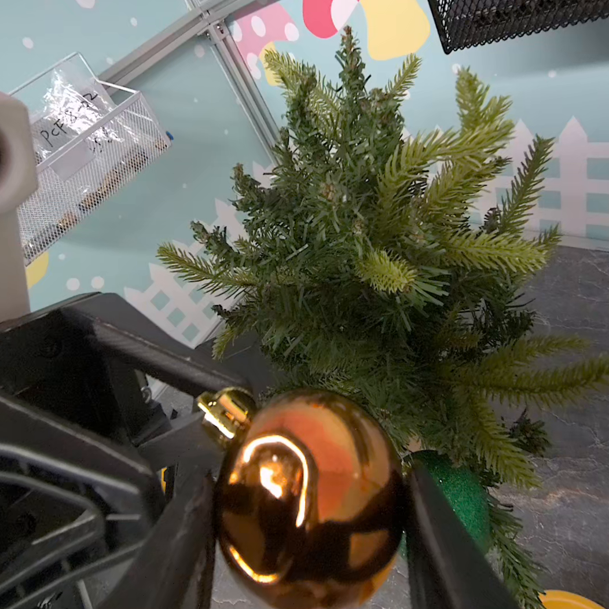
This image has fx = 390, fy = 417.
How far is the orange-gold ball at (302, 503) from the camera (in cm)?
8.1
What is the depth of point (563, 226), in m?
0.57
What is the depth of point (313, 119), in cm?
19.7
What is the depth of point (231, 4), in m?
0.65
